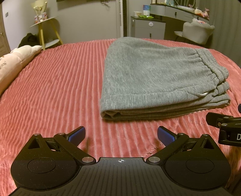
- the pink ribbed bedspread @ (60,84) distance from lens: 279 mm.
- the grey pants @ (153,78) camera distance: 236 mm.
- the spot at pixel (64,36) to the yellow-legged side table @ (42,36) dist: 483 mm.
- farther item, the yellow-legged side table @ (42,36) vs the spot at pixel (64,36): The spot at pixel (64,36).
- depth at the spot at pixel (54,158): 54 mm.
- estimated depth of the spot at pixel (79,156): 63 mm.
